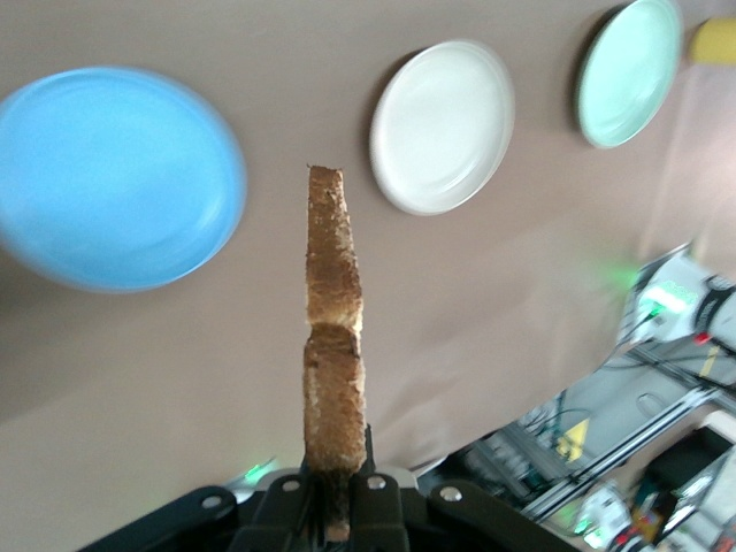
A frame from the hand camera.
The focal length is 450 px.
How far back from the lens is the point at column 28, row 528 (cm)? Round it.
I'd estimate 53 centimeters.

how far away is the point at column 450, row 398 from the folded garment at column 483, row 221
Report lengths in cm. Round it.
I don't see any folded garment in this image.

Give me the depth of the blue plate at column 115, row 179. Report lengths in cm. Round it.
Maybe 40 centimeters.

